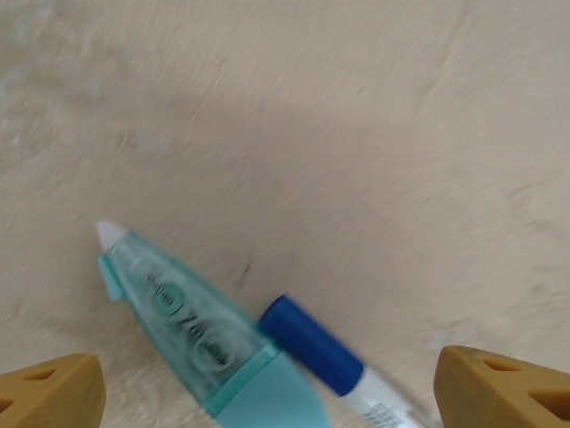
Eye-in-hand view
i need the depth for the blue-capped white marker
It may not be in the frame, in which case answer "not visible".
Answer: 121 mm
Guess how far the point at x=433, y=348 is from the lens.
Answer: 142 mm
